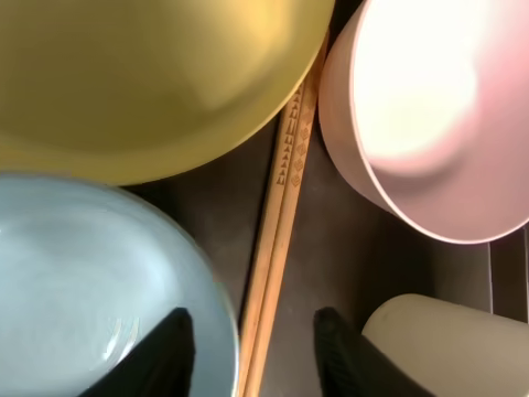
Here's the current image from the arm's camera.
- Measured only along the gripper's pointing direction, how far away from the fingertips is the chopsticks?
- 3 in
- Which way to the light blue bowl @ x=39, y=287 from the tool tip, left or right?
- left
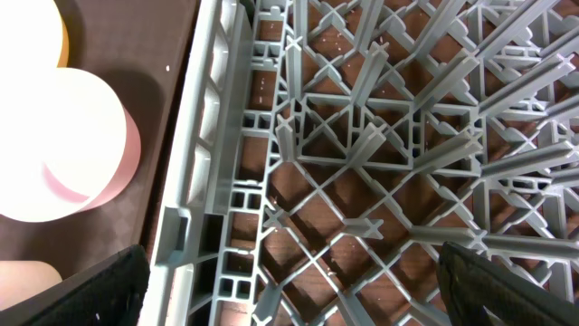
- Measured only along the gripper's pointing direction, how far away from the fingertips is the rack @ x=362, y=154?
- 4 in
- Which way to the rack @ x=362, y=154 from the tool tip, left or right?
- right
